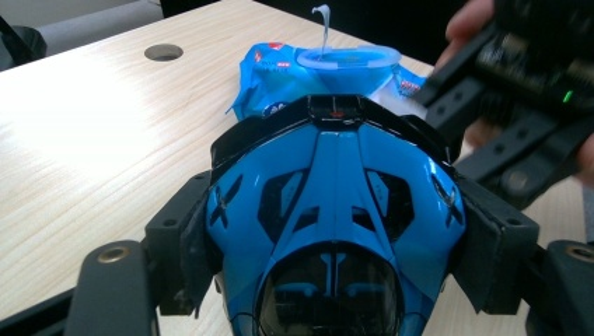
please estimate depth for the shell @ (x=336, y=195)
(A) 4.8 in (B) 1.5 in (C) 0.8 in (D) 2.7 in
Answer: (D) 2.7 in
The spot at pixel (x=479, y=279) or the spot at pixel (x=109, y=237), which one's closer?
(A) the spot at pixel (x=109, y=237) (B) the spot at pixel (x=479, y=279)
Answer: (B) the spot at pixel (x=479, y=279)
Estimate, in the real 3D scene, the distance from the spot at pixel (x=479, y=279) to the shell @ (x=336, y=195).
(A) 1.6 in (B) 3.2 in (C) 0.8 in (D) 0.4 in
Answer: (A) 1.6 in
